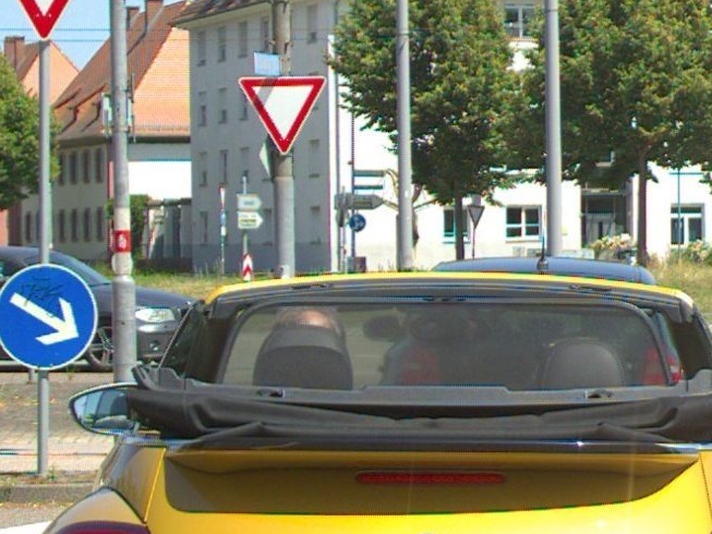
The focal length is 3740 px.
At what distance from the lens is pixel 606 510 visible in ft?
24.5

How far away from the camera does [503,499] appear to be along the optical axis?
294 inches

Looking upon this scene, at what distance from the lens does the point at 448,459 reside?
758 centimetres

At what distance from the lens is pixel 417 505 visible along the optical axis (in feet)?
24.6

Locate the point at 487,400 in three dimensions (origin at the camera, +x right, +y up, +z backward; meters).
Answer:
(0.31, -0.31, -8.63)

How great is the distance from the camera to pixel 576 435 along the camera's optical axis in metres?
7.67

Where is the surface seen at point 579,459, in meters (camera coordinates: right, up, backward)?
(0.46, -0.39, -7.60)

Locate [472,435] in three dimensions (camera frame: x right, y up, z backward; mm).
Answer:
(237, -341, -7615)

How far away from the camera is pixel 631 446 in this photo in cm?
757

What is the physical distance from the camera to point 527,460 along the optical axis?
7650 millimetres

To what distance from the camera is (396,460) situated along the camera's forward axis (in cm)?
758

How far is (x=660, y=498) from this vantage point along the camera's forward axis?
24.5 ft
